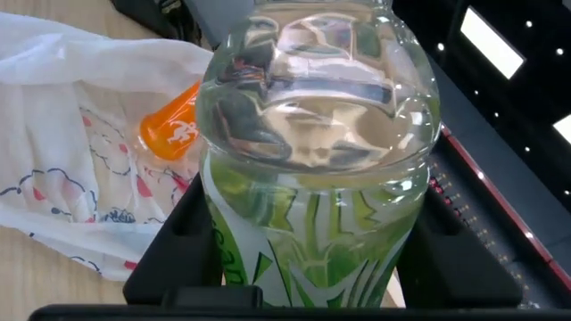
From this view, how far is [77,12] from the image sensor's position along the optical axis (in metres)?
0.430

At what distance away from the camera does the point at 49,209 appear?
0.732 ft

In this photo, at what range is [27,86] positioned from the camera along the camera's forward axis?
0.248 meters

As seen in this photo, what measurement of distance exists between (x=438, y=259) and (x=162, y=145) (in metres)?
0.342

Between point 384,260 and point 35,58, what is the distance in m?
0.305

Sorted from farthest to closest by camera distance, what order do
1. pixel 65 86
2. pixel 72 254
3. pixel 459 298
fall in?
1. pixel 65 86
2. pixel 72 254
3. pixel 459 298

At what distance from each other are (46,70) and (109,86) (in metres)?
0.096

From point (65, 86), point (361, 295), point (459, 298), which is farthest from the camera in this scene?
point (65, 86)

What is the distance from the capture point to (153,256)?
73mm

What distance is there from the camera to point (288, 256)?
0.076m

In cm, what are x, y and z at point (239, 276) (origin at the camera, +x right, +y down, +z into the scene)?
(-1.3, 3.5, 8.6)

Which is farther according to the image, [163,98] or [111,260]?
[163,98]

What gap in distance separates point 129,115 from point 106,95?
0.033m

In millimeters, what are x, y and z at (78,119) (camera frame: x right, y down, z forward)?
(-207, -40, 297)

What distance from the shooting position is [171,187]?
1.229ft

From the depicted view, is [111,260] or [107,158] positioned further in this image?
[107,158]

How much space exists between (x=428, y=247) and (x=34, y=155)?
28.8 cm

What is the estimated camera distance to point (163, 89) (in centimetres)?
41.5

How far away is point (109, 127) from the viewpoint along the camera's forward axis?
336 millimetres

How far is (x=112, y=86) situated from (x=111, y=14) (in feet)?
0.851

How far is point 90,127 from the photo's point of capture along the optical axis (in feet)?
1.020

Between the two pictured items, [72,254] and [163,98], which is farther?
[163,98]

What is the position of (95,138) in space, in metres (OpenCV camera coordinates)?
(-0.197, -0.022, 0.308)
